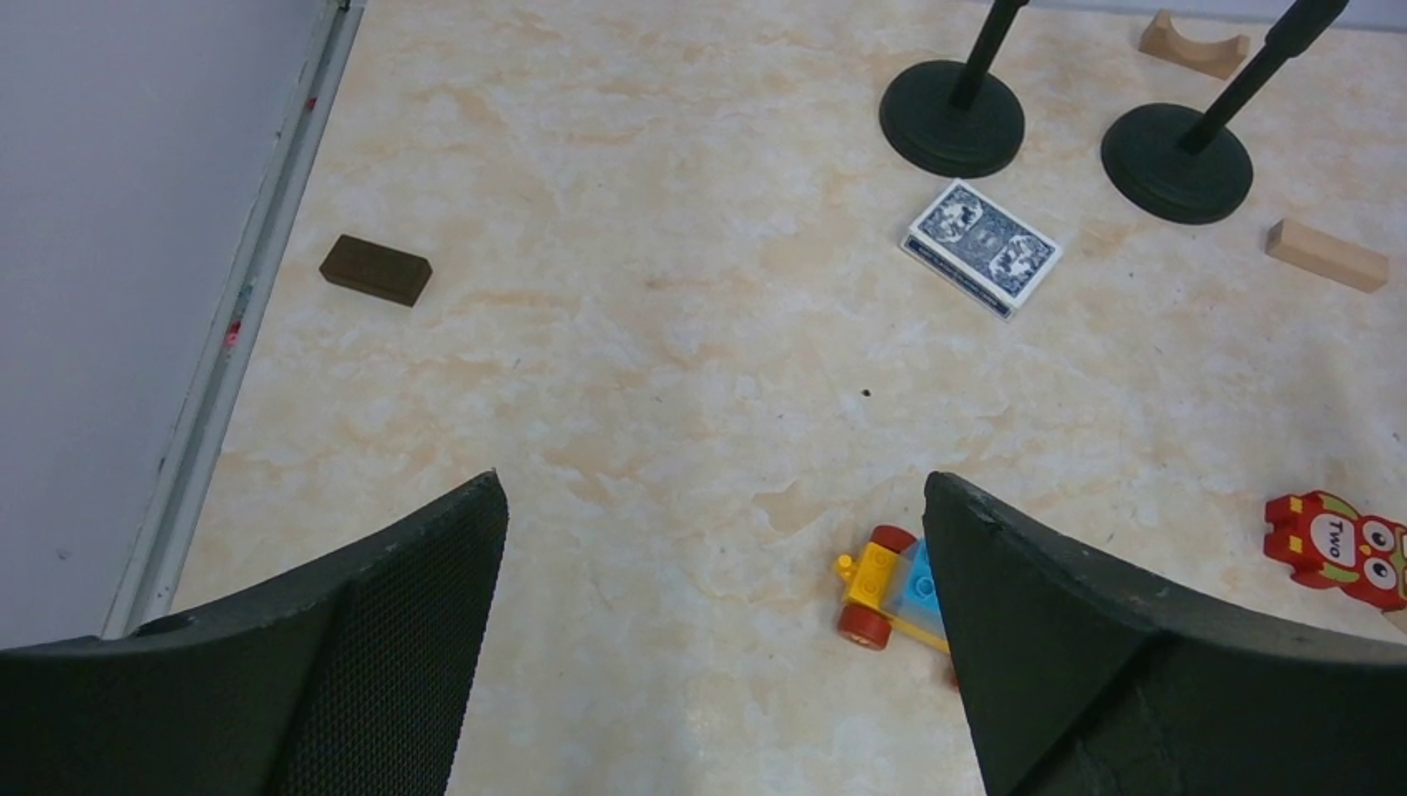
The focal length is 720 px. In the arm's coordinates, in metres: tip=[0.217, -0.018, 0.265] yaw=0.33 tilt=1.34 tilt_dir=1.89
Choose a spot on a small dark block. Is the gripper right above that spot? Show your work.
Small dark block: at (374, 269)
Where the gripper would land: (683, 656)
Offset right in the image ≈ -0.197 m
Offset up in the image ≈ 0.223 m
Image right, in the arm's axes = (cos(yaw), sin(yaw)) = (cos(0.33), sin(0.33)) = (0.946, 0.324)
Image up, in the arm's axes = (-sin(yaw), cos(yaw)) = (-0.324, 0.946)
Move = offset right × image right + offset up × image up = -0.197 × (0.946, 0.324) + 0.223 × (-0.324, 0.946) = (-0.259, 0.147) m
Goal = tip + move = (0.217, -0.018) + (-0.259, 0.147) = (-0.042, 0.129) m
Distance to move = √((-0.259)² + 0.147²) = 0.298 m
Lined up (within 0.02 m)? 0.298 ≥ 0.02, so no
